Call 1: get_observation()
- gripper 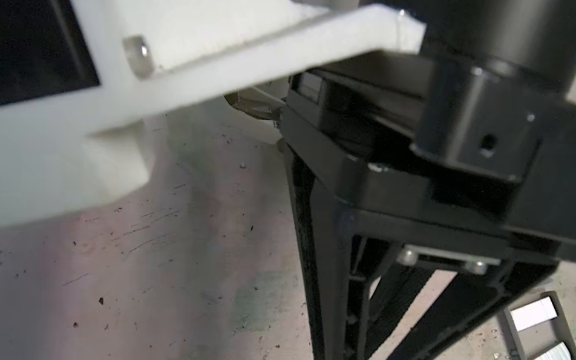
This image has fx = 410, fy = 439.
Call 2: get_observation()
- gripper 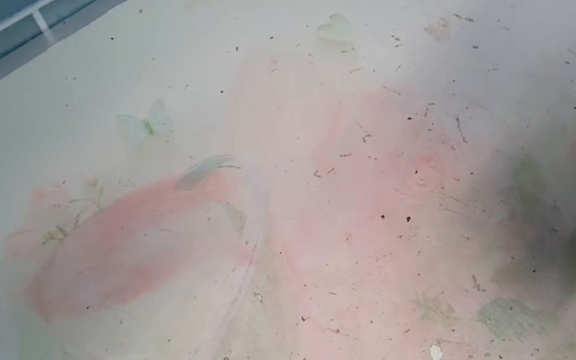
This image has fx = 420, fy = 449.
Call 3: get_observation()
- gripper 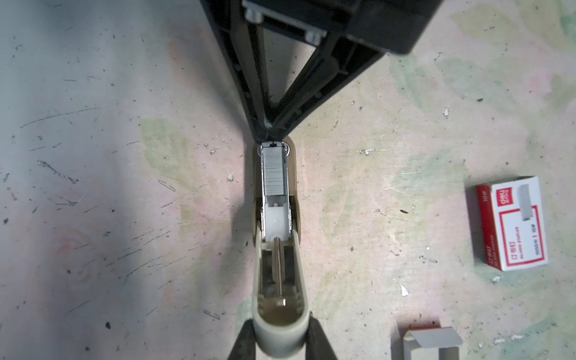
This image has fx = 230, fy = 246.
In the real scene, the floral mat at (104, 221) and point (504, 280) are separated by two hundred seventy-two millimetres, point to point.
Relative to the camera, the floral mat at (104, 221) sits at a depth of one hundred forty-four millimetres.
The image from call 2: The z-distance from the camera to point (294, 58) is four hundred nine millimetres.
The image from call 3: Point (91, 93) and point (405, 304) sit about two hundred forty-four millimetres from each other.
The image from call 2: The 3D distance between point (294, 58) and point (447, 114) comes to one hundred forty-seven millimetres.
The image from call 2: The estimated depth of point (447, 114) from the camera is three hundred ninety millimetres.
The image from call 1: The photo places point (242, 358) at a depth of two hundred fifty millimetres.
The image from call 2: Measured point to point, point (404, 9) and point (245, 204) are two hundred fifty-one millimetres apart.
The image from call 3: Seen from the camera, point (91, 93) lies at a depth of one hundred forty-five millimetres.
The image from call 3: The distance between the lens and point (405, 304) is one hundred fifty-three millimetres.
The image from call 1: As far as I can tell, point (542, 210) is seventy-two millimetres from the camera.
